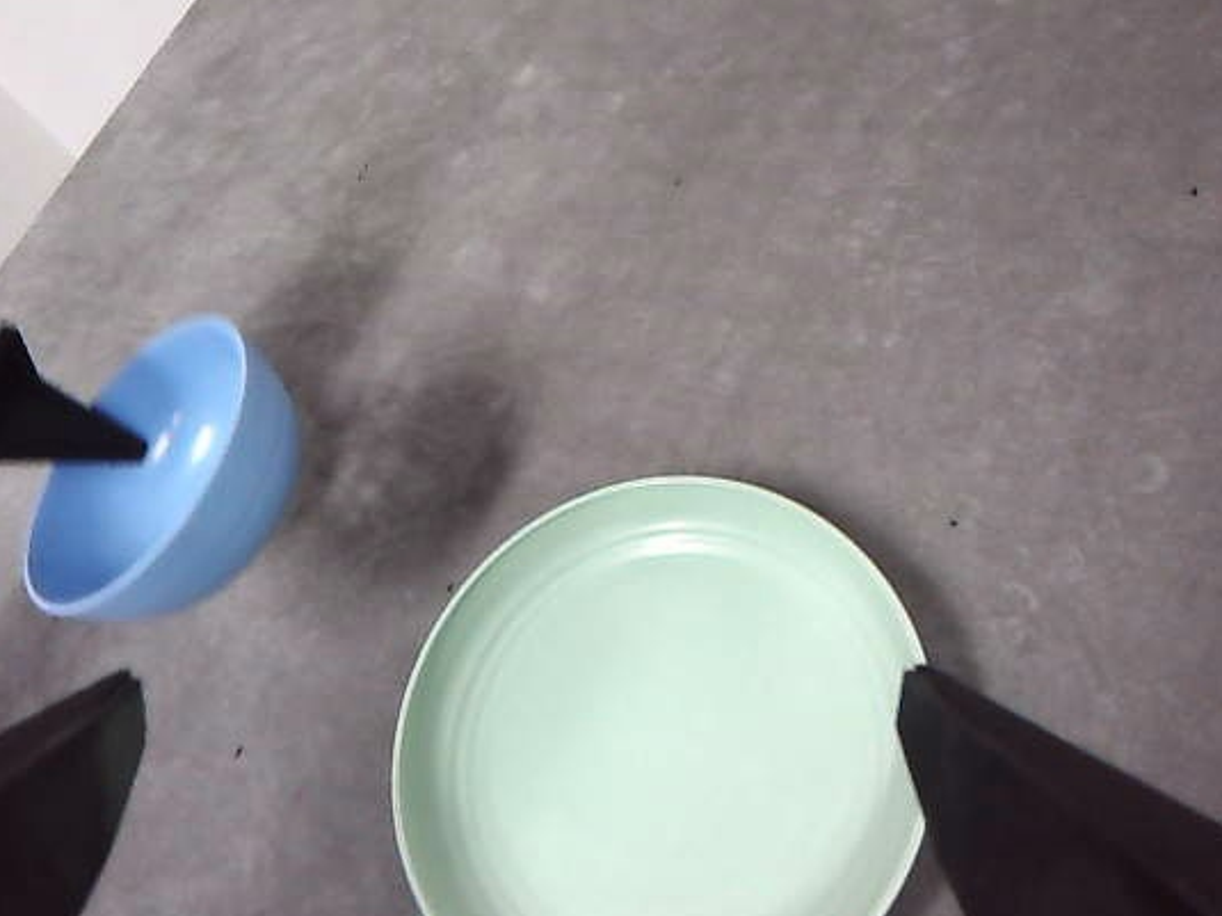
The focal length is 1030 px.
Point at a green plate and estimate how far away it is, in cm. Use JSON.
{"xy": [652, 793], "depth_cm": 37.4}
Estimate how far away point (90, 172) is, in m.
0.868
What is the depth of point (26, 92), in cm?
144.7
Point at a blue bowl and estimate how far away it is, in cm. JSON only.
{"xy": [231, 444], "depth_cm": 37.0}
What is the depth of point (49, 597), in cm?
40.4
